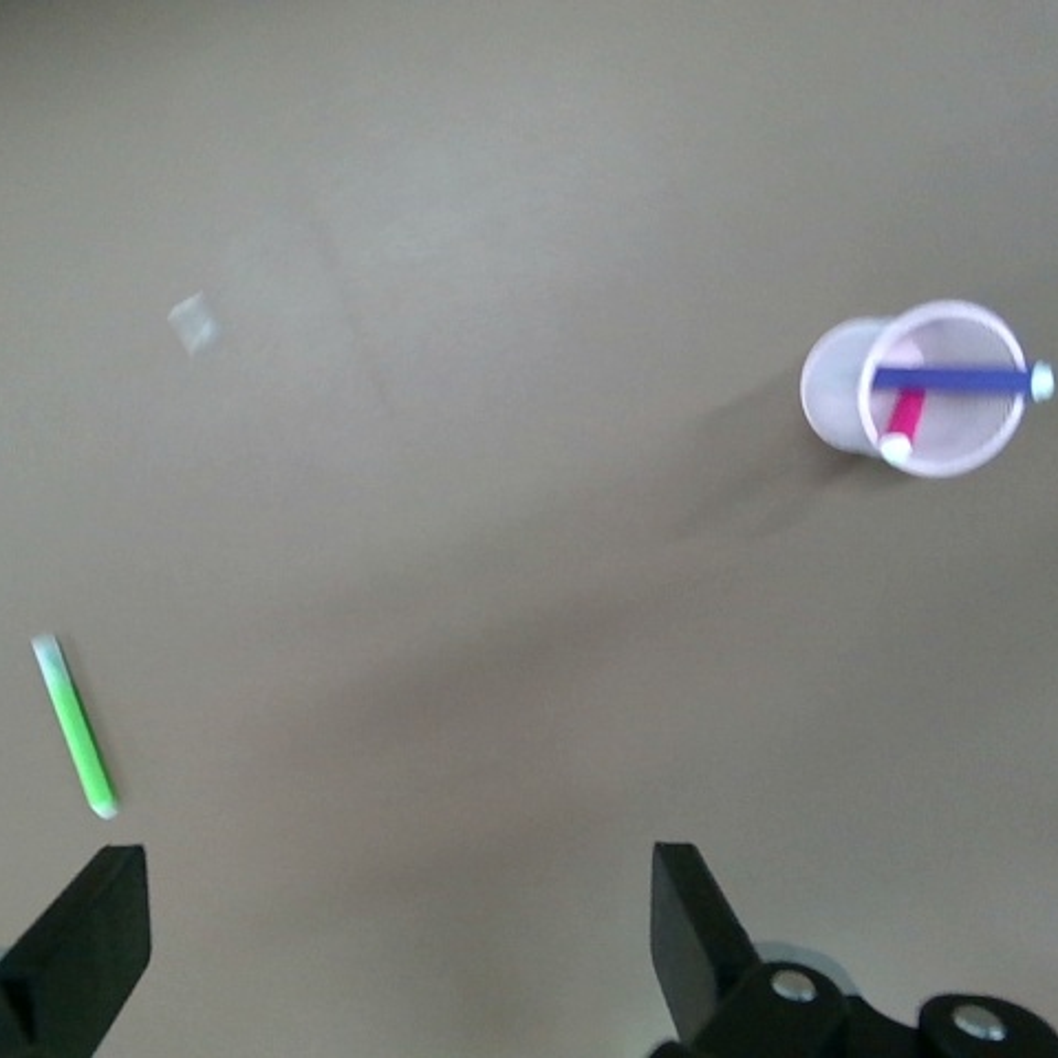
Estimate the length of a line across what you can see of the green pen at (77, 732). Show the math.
True size ≈ 13.9 cm
Edges: (42, 634), (108, 819)
Apparent size = sqrt((108 - 42)^2 + (819 - 634)^2) = 196 px
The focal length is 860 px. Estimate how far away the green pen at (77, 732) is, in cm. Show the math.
Distance from the camera = focal length * true size / apparent size = 860 * 13.9 / 196 = 61.0 cm
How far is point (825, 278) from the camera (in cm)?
52.0
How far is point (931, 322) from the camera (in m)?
0.46
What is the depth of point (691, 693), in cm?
58.0
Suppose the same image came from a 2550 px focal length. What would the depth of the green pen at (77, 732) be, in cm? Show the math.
Distance from the camera = focal length * true size / apparent size = 2550 * 13.9 / 196 = 180.8 cm
